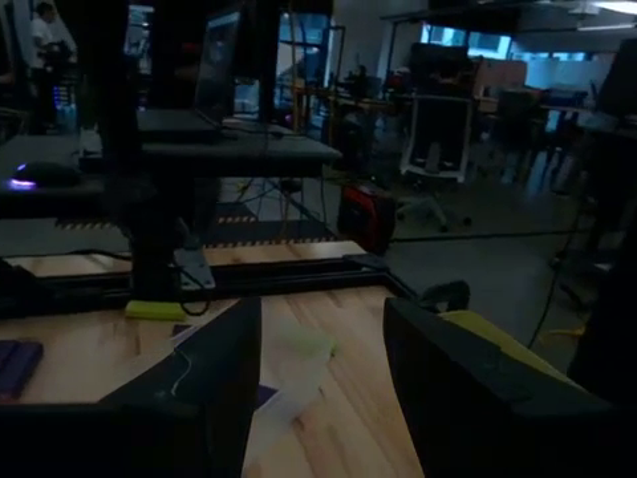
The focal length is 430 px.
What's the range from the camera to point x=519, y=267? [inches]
That's 120.0 inches.
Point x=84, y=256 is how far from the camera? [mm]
Point x=84, y=256 sits about 671 millimeters away.
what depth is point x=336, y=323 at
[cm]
Roughly 59.6 centimeters.
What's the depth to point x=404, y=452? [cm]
Roughly 40.7 centimeters from the viewpoint.
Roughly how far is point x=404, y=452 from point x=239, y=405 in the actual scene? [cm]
It comes to 37.9 centimeters.
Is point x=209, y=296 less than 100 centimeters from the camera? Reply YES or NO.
YES.
